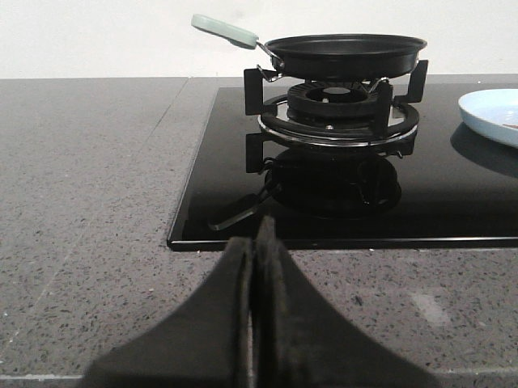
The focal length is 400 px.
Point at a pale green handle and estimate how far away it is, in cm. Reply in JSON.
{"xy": [239, 36], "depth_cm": 37.0}
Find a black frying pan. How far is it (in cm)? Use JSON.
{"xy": [392, 62], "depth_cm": 36.2}
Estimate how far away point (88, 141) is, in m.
0.420
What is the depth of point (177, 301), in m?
0.206
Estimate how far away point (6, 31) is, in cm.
65.9
